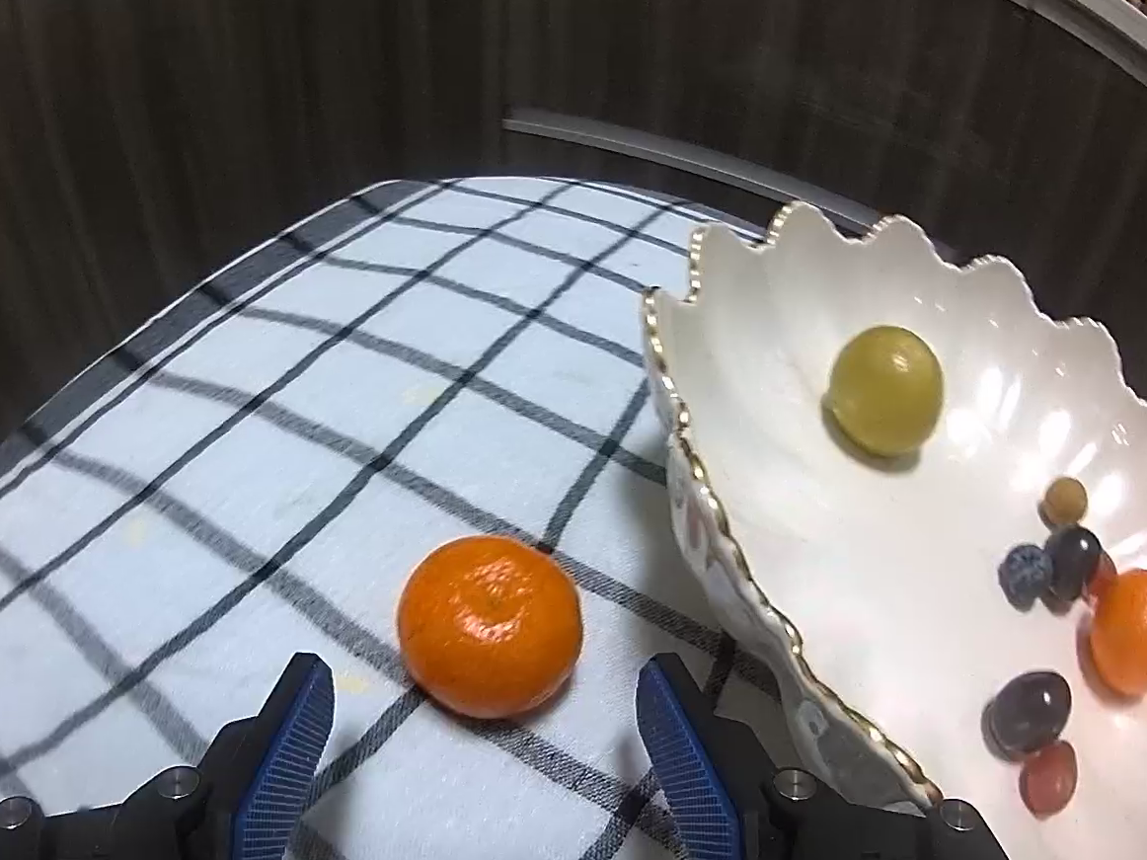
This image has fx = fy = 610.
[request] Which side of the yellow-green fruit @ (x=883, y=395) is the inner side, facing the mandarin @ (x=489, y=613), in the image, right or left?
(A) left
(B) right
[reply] (A) left
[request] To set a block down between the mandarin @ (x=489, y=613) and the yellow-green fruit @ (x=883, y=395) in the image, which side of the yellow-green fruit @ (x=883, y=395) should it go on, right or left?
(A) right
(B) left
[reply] (B) left
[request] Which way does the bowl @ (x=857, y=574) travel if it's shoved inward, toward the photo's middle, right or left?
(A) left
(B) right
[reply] (A) left
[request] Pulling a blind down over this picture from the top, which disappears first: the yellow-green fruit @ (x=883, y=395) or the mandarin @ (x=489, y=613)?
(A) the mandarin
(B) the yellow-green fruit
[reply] (B) the yellow-green fruit
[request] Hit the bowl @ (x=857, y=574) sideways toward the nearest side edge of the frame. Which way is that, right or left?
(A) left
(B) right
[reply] (B) right
